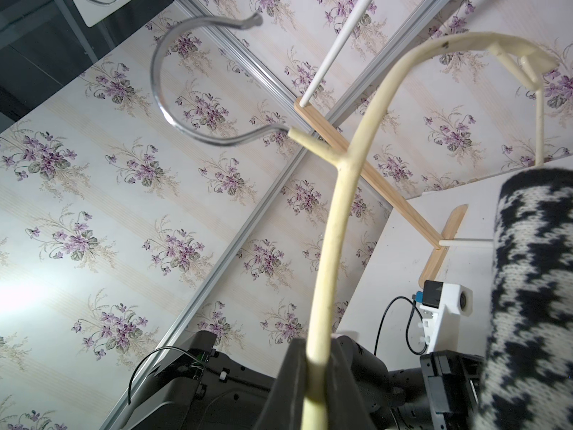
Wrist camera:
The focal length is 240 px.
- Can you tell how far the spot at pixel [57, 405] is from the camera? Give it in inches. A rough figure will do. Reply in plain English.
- About 22 in from the camera.
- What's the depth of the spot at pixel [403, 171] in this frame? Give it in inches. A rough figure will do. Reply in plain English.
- Roughly 31 in from the viewpoint.
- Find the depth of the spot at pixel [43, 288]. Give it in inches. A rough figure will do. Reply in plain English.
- It's about 23 in away.
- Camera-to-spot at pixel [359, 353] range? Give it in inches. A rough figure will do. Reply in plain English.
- 11 in or so.
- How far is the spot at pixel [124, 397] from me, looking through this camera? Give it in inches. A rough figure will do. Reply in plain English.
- 23 in or so.
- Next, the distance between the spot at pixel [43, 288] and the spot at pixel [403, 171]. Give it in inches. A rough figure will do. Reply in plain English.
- The distance is about 39 in.
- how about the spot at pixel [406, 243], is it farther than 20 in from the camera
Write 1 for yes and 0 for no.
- 1
